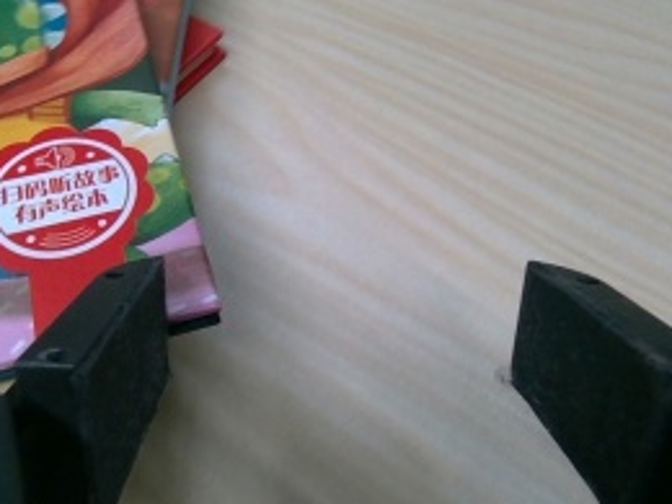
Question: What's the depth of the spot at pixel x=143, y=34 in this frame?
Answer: Depth: 15.0 centimetres.

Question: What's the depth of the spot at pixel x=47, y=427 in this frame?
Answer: Depth: 6.3 centimetres.

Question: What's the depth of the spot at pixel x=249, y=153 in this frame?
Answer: Depth: 16.8 centimetres.

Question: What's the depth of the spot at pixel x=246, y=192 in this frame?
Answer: Depth: 16.1 centimetres.

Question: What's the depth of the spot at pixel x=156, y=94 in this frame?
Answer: Depth: 13.3 centimetres.

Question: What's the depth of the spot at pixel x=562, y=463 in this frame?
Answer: Depth: 13.0 centimetres.

